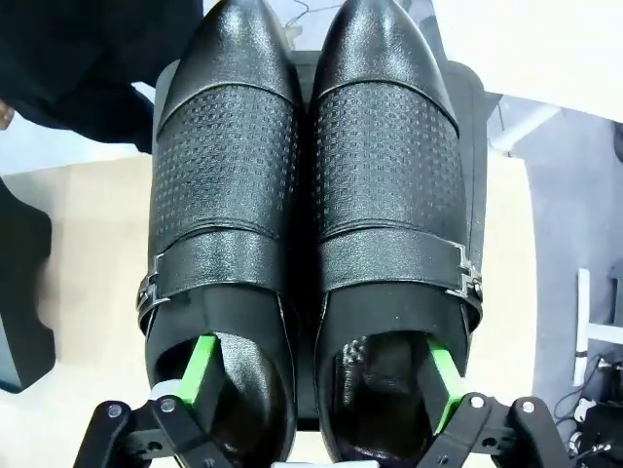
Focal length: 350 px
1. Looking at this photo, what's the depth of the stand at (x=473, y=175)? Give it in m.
0.200
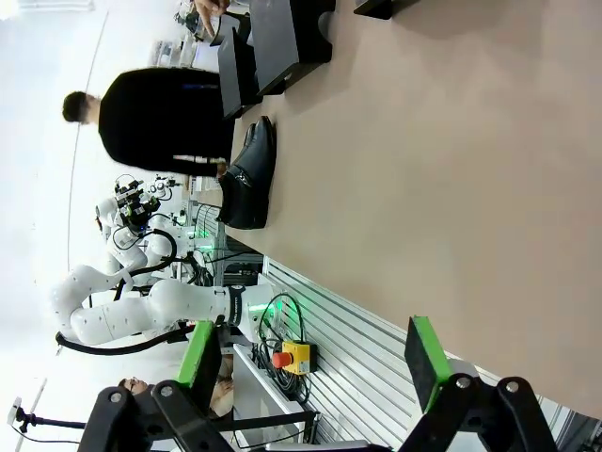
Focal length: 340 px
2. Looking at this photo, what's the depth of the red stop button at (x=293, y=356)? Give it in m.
0.790
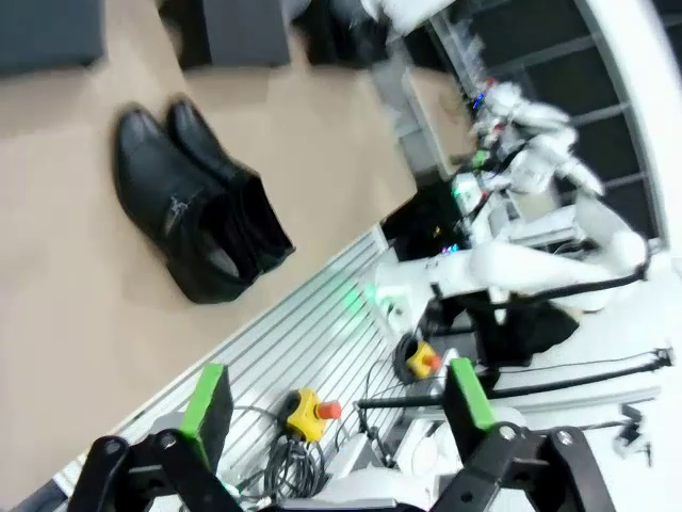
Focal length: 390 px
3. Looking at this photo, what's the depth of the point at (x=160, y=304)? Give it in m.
0.420
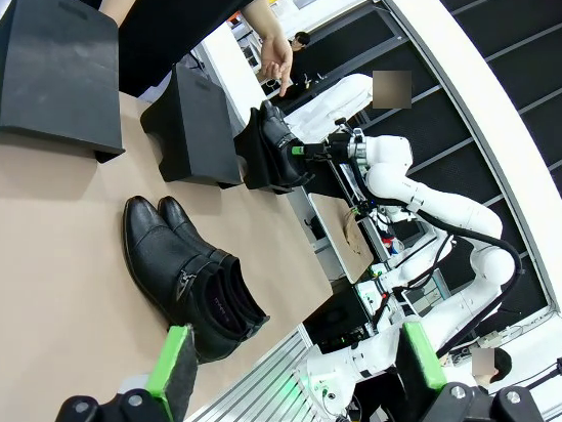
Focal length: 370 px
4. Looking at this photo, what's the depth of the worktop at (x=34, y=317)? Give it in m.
0.325
